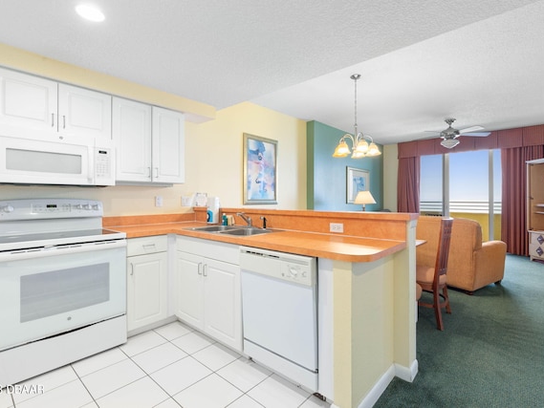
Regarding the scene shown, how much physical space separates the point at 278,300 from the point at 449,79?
3.32 metres

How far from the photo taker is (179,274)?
2.54m

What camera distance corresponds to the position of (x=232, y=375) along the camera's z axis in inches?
72.9

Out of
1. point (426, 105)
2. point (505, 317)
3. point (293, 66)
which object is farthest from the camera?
point (426, 105)

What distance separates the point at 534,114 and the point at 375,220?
4776 millimetres

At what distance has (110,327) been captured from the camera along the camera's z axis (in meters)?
2.15

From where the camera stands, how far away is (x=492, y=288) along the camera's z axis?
3565 mm

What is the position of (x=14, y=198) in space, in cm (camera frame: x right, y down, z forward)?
(-203, -5, 221)

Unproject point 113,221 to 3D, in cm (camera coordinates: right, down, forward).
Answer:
(-156, 17, 274)

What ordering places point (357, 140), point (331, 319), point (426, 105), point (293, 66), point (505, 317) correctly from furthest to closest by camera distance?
point (426, 105) → point (357, 140) → point (505, 317) → point (293, 66) → point (331, 319)

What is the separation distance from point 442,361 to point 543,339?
1058 millimetres

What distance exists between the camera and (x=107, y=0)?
1540 mm

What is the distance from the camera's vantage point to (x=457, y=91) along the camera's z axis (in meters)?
3.63

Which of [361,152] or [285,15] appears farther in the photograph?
[361,152]

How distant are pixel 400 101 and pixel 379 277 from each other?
3288 mm

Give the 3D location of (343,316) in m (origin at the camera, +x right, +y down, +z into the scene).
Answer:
(0.37, 0.58, 1.42)

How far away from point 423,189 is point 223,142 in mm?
5429

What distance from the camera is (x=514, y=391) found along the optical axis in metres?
1.66

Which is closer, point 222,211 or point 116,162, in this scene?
point 116,162

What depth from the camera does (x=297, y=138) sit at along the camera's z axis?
4.92 m

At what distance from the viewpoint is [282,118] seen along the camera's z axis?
183 inches

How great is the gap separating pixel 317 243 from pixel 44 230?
7.17ft

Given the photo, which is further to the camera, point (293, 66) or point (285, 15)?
point (293, 66)
